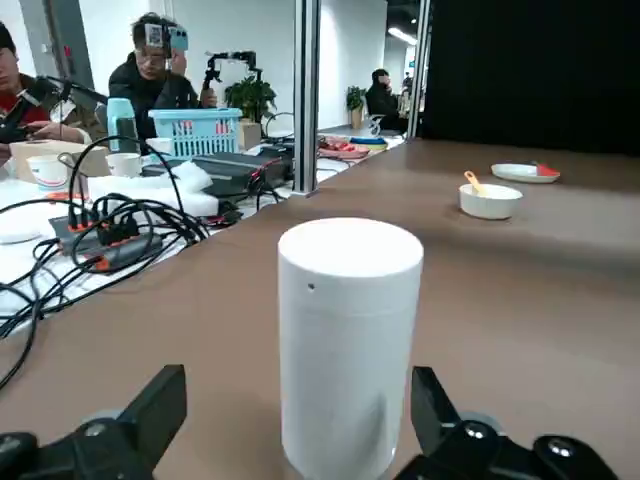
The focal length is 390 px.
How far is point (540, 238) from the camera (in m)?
0.669
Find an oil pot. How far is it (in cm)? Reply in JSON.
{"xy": [349, 339], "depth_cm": 14.5}
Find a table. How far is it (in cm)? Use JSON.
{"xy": [230, 290], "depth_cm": 48.0}
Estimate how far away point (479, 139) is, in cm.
178.9
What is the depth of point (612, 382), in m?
0.340
